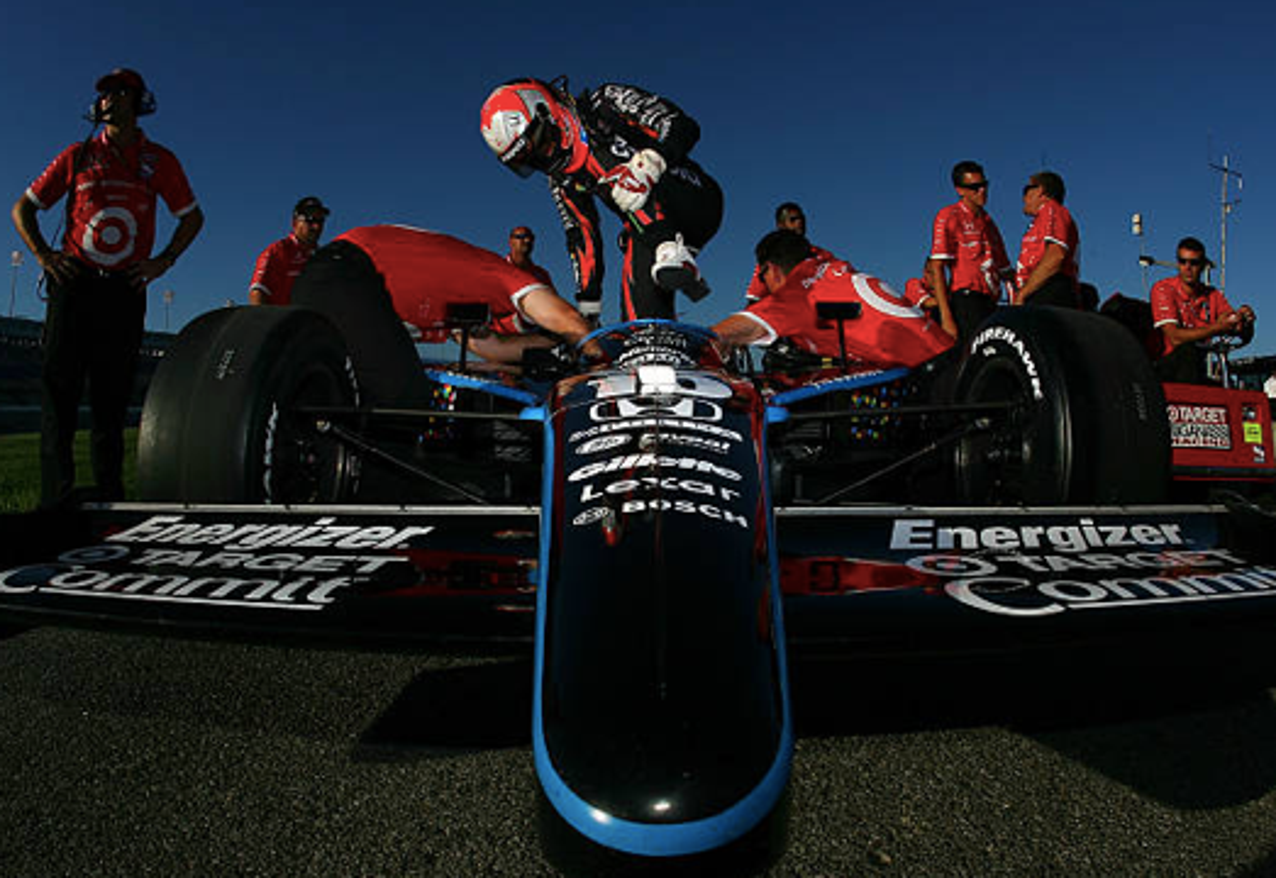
Input: between the crew member wearing headset near (101, 274) and the racing slick tire near (1062, 413) which is further from camera
Tell me briefly.
Output: The crew member wearing headset lies farther out.
Input: If I'm looking through this camera, how far away is the spot at pixel (108, 128)? Tell me briefly.
Output: 3.55 meters from the camera.
Input: How far into the scene is the spot at pixel (703, 520), counting from the camera? Tell me briefly.
Output: Looks like 1.66 meters.
Input: Find the distance between the spot at pixel (406, 264) and the camera. Tell me briefly.
Output: Approximately 3.33 meters.
Input: please estimate depth for the spot at pixel (662, 623)
Tell me briefly.
Output: Approximately 1.54 meters.
Input: Say how far the spot at pixel (703, 520) is from the spot at pixel (406, 264). Tell me briefly.
Output: Close to 2.03 meters.
